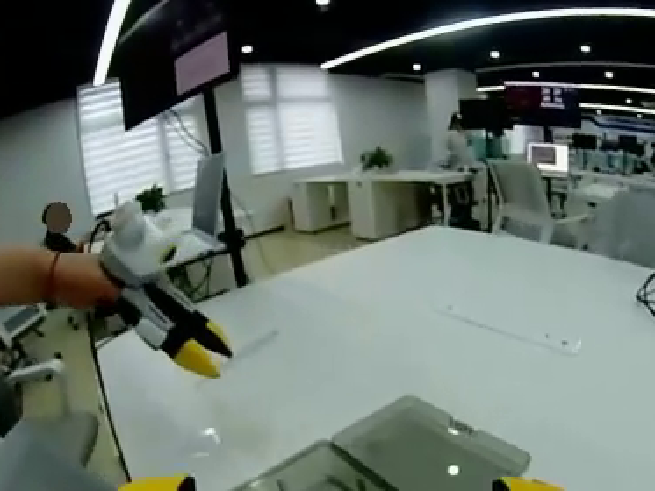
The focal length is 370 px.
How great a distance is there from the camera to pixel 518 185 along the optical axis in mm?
1859

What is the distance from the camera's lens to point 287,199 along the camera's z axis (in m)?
5.452

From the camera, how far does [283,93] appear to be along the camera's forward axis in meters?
5.337

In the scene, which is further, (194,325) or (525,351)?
(525,351)

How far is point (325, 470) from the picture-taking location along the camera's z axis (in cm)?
30.7

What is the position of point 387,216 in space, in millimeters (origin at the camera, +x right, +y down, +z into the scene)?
(647, -327, 4056)

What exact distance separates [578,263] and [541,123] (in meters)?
1.904

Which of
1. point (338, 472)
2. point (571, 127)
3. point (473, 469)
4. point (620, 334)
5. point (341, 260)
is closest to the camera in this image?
point (473, 469)

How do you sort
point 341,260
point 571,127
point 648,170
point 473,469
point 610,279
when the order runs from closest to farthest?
point 473,469 → point 610,279 → point 341,260 → point 571,127 → point 648,170

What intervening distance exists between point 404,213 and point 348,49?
114.00 inches

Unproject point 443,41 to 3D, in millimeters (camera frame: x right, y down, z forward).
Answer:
(1617, -3104, 4736)

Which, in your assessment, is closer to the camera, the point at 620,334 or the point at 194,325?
the point at 194,325

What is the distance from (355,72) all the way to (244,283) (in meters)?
5.809

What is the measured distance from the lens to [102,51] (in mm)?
2964

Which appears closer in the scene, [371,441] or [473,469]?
[473,469]

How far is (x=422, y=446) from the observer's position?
1.005 ft

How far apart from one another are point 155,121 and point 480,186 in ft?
13.773

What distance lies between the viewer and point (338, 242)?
4307mm

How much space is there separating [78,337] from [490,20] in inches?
195.70

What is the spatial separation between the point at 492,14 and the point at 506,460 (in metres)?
4.148

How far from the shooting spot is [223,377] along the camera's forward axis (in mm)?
515

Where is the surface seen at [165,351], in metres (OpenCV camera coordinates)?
(-0.161, 0.099, 0.333)

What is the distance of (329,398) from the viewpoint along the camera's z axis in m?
0.440
